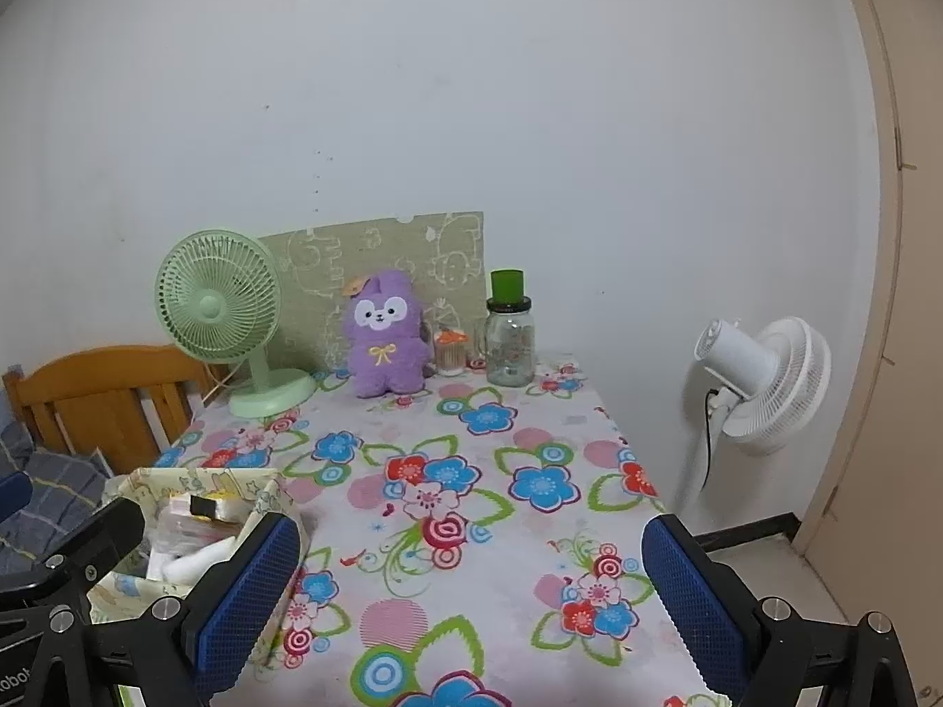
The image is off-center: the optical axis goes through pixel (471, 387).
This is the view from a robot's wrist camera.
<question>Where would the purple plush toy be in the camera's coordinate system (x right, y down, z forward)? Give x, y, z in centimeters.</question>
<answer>(-14.3, -13.0, 69.0)</answer>
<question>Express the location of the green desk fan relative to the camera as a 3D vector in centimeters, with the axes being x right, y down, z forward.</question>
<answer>(-36.5, -16.0, 52.6)</answer>
